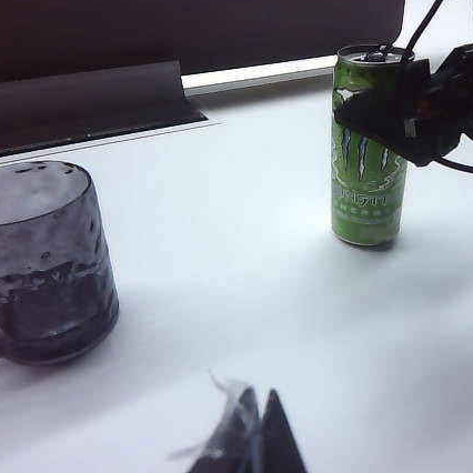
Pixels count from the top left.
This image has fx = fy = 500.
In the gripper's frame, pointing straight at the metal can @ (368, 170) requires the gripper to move down.
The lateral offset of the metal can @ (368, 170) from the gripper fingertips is 51 mm right.
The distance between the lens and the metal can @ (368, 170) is 363 mm.
